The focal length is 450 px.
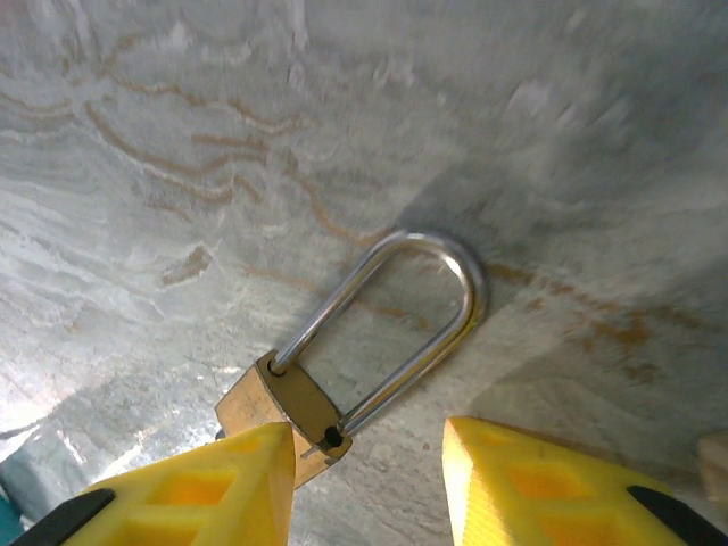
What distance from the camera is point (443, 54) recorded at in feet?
0.226

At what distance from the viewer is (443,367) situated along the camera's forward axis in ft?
0.294

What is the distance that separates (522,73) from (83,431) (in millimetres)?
225

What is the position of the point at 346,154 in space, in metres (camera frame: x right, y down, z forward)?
(-0.004, -0.022, 0.083)

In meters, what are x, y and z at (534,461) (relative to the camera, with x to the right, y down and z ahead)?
(0.027, 0.030, 0.071)

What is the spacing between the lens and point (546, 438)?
84 mm

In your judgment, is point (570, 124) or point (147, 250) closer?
point (570, 124)

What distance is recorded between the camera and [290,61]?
8.2 cm

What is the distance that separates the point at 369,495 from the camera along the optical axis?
115 millimetres

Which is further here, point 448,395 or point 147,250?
point 147,250

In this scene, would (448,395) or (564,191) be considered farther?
(448,395)

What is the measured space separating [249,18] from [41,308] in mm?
153

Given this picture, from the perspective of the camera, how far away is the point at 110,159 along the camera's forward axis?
0.119m

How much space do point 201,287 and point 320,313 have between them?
39 mm

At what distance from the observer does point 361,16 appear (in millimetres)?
73

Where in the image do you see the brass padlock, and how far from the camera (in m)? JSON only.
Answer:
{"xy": [279, 404], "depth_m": 0.102}

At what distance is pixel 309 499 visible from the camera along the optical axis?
129 mm
